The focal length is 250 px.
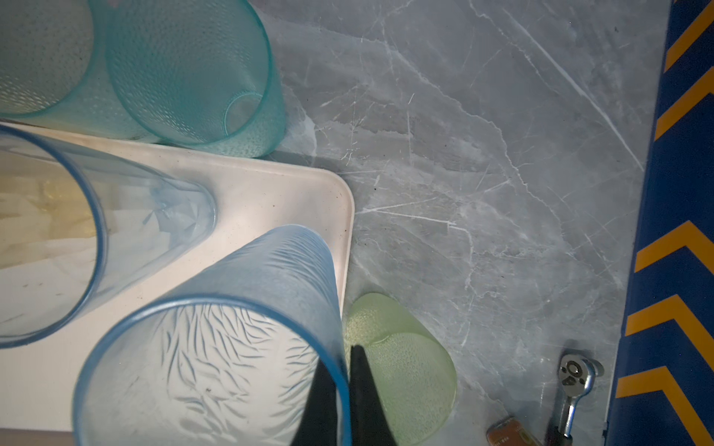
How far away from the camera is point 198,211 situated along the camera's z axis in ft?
0.659

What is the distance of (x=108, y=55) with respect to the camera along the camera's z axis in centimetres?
12.1

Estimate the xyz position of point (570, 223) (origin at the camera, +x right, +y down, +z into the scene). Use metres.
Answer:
(0.246, 0.009, 0.277)

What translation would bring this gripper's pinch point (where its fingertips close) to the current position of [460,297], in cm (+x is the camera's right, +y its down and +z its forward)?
(12.1, 3.2, 17.5)

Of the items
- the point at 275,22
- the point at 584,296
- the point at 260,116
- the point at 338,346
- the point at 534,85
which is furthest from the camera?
the point at 584,296

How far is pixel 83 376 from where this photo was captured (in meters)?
0.073

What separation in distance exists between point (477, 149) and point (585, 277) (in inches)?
7.35

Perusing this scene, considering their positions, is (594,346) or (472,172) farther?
(594,346)

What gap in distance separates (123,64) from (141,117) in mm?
24

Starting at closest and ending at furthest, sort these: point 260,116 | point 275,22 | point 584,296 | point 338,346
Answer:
point 338,346, point 260,116, point 275,22, point 584,296

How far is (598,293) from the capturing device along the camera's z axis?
0.286 meters

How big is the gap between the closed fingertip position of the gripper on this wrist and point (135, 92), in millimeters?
157

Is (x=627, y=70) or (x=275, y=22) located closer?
(x=275, y=22)

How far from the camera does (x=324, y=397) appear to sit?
0.069 metres

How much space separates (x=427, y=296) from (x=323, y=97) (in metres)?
0.219

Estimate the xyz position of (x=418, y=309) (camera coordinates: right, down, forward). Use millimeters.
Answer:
(74, 94, 266)

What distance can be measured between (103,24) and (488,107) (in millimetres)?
298

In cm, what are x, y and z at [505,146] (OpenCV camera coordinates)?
(16.5, -6.8, 26.4)

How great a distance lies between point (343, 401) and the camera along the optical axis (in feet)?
0.239

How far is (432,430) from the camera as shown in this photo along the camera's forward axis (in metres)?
0.171

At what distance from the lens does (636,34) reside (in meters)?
0.271

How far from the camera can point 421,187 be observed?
258 mm

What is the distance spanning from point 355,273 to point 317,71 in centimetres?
19.0

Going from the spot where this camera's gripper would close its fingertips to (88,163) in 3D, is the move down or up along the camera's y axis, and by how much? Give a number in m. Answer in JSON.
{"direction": "up", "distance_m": 0.071}

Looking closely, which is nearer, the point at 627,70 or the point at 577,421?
the point at 627,70

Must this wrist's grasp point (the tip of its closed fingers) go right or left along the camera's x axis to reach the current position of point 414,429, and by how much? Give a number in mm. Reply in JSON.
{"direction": "right", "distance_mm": 45}

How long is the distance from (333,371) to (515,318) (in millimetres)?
284
